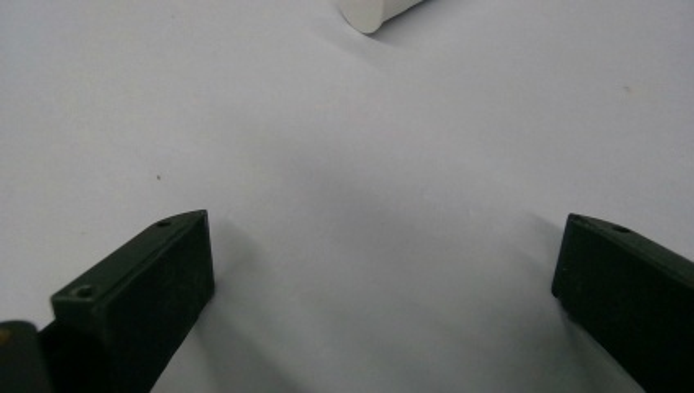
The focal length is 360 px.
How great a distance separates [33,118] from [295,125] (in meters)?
0.09

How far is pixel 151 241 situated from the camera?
65 mm

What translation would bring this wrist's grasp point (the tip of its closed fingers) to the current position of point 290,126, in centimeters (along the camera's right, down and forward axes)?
(-2.8, -3.0, 0.9)

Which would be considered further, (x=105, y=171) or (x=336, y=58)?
(x=336, y=58)

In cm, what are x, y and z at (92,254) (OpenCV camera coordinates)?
(-7.2, 1.7, 10.1)

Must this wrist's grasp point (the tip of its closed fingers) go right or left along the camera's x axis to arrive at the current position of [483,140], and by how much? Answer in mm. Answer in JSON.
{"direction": "right", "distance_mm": 37}

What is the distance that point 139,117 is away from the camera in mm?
123

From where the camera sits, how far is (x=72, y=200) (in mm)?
109

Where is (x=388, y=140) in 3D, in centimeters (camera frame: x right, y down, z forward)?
(1.4, -1.9, 11.9)

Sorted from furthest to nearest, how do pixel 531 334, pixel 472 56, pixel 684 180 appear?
pixel 472 56, pixel 684 180, pixel 531 334

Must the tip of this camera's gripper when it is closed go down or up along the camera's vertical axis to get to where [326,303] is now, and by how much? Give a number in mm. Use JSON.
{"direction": "down", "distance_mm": 22}

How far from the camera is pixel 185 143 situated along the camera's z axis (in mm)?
118

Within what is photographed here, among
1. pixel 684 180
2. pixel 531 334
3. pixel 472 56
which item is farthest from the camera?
pixel 472 56

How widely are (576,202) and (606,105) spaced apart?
0.145 feet

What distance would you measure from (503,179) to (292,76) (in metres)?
0.08

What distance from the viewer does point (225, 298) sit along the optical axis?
0.10 metres

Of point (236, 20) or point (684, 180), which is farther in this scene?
point (236, 20)

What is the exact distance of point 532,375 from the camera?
0.09 metres

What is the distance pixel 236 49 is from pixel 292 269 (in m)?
0.09

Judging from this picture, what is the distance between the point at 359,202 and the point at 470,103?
0.183ft

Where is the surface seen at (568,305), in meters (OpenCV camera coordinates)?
(0.056, 0.028, 0.089)

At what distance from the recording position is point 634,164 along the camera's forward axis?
114 millimetres

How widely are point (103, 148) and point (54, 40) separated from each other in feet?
0.21

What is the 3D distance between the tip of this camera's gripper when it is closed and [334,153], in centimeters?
2.4

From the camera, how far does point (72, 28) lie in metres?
0.14

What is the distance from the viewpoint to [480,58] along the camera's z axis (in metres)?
0.14
